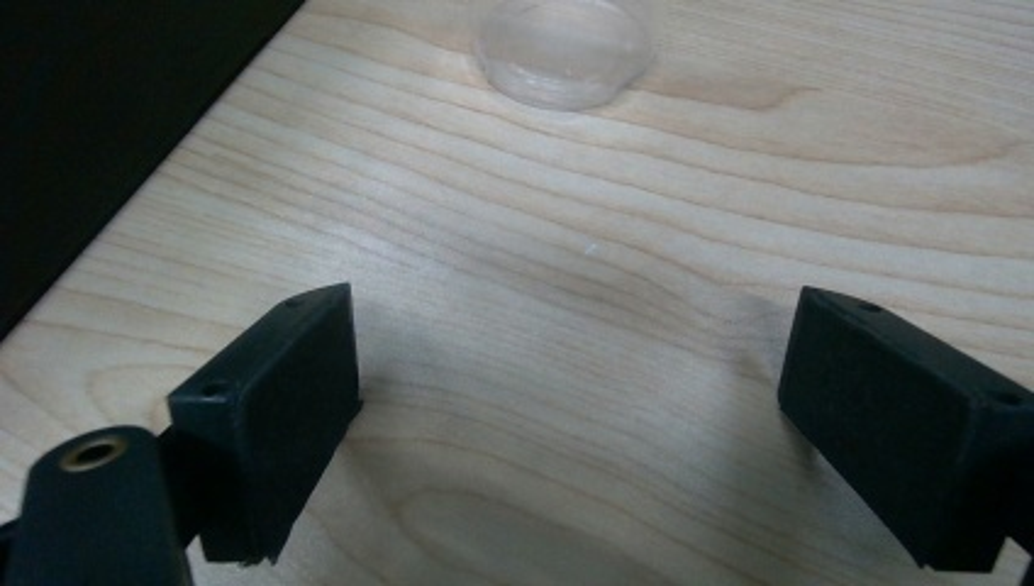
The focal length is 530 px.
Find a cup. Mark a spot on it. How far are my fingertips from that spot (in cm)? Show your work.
Where the fingertips would meet: pixel (557, 323), depth ≈ 11.2 cm
Cup: pixel (564, 47), depth ≈ 14.4 cm
Ahead = object depth − fingertip depth = 14.4 − 11.2 = 3.2 cm
Right of the fingertips ≈ 0.4 cm
Down from the fingertips ≈ -7.3 cm
Straight-line distance = √(ahead² + right² + down²) = √(3.2² + 0.4² + (-7.3)²) = 8.0 cm
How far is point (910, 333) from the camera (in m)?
0.070
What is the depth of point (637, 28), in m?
0.148
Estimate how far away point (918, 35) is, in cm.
14.7
